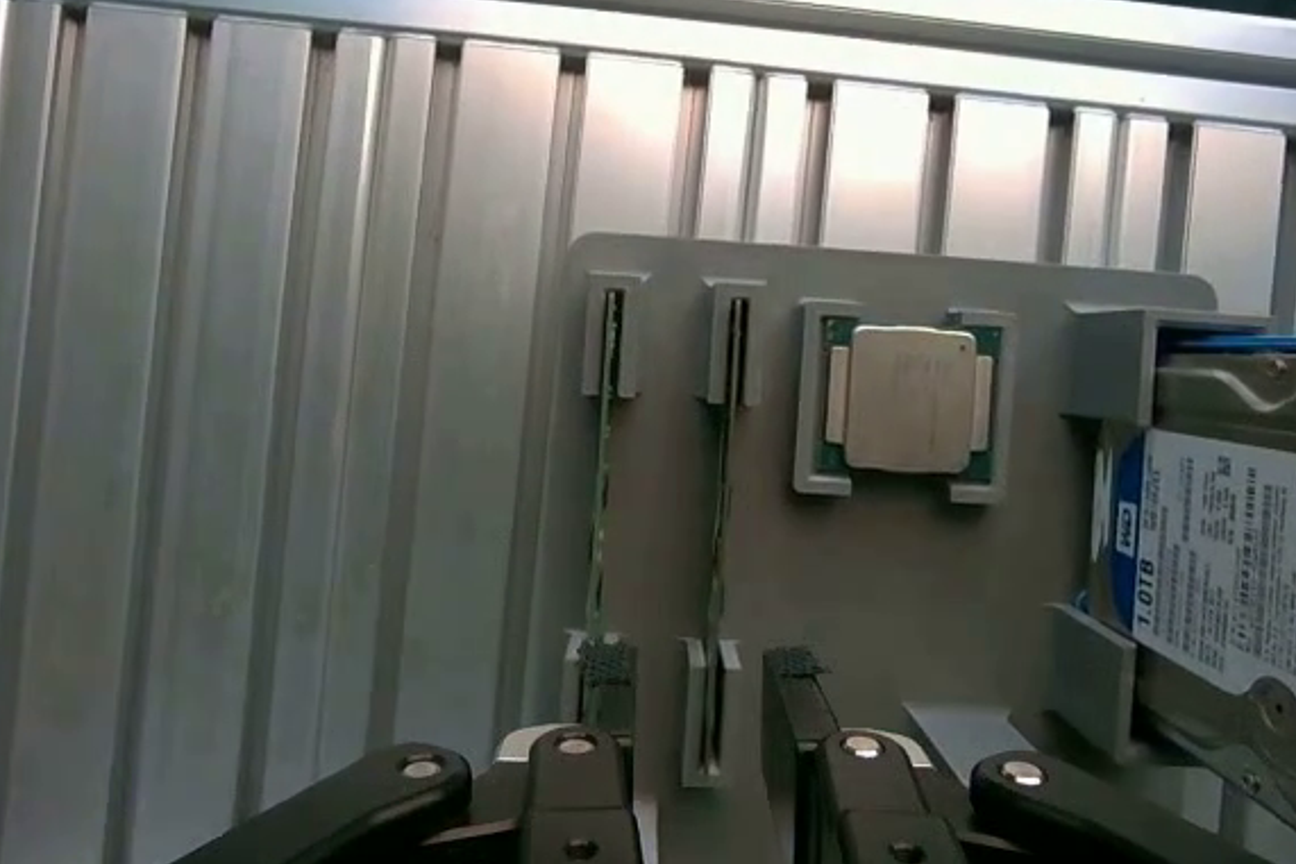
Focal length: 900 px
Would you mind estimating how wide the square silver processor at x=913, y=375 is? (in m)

Approximately 0.037 metres

